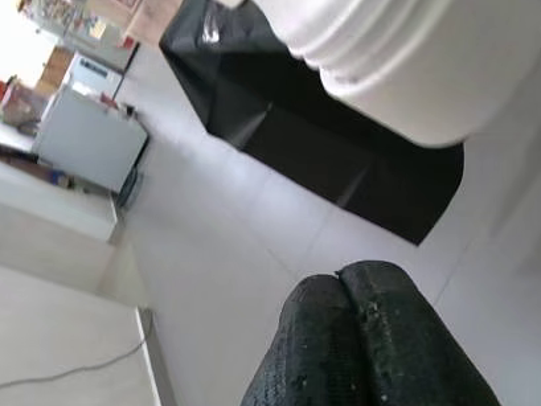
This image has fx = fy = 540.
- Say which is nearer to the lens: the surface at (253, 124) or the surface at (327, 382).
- the surface at (327, 382)
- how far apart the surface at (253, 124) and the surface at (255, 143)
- 34 mm
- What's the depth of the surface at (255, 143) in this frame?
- 744 mm
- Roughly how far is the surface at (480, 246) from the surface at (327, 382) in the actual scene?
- 964 mm
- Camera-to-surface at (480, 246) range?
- 949 mm
